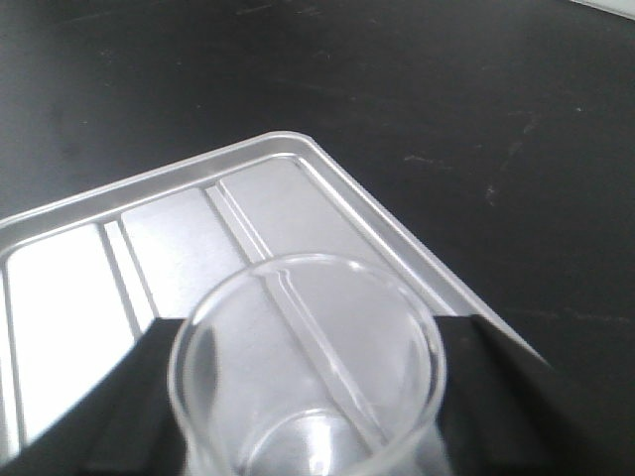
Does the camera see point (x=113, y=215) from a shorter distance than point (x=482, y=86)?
Yes.
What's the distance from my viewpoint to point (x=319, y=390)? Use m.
0.148 m.
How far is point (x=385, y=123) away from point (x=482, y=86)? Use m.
0.080 m.
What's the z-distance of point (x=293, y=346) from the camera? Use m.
0.171 m.
